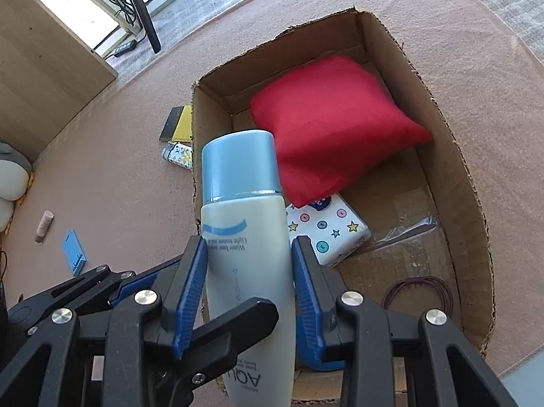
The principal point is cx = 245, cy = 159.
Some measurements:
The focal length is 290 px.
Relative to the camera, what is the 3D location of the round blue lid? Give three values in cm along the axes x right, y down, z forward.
-0.3, -0.3, 11.3

